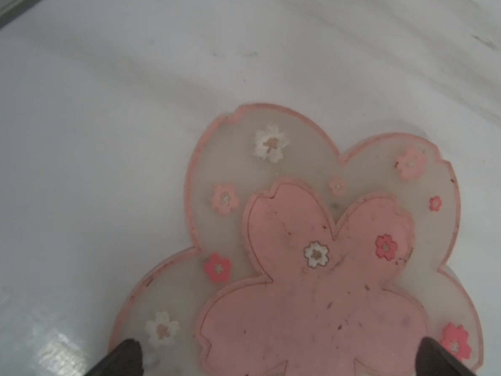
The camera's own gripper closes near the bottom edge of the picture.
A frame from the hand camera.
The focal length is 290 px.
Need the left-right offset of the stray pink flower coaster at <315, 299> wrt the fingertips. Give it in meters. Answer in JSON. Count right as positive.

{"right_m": 0.016}

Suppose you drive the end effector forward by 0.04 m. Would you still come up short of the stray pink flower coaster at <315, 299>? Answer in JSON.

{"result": false}

